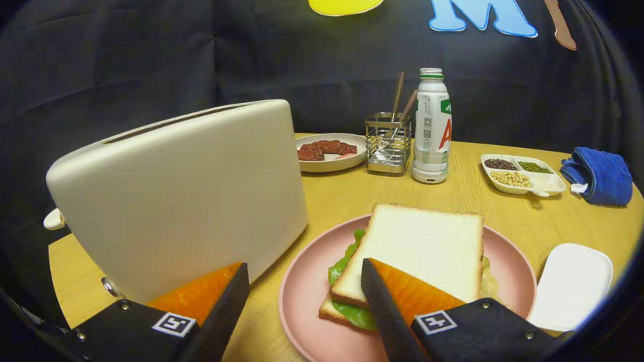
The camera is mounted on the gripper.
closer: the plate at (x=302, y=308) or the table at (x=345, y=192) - The plate.
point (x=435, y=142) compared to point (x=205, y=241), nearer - Point (x=205, y=241).
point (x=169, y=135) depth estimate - 4.5 in.
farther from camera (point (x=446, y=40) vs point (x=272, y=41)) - Point (x=272, y=41).
